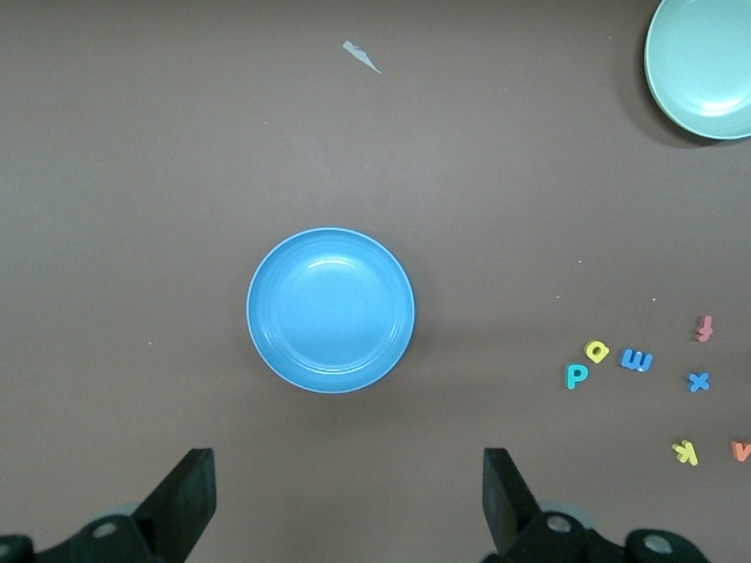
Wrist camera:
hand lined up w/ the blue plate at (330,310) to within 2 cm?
No
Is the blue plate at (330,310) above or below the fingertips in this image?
The blue plate at (330,310) appears above the fingertips in the image.
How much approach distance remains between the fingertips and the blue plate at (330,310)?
The blue plate at (330,310) is 39.0 cm ahead.
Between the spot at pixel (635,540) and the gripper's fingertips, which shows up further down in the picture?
In the picture, the spot at pixel (635,540) appears further down.
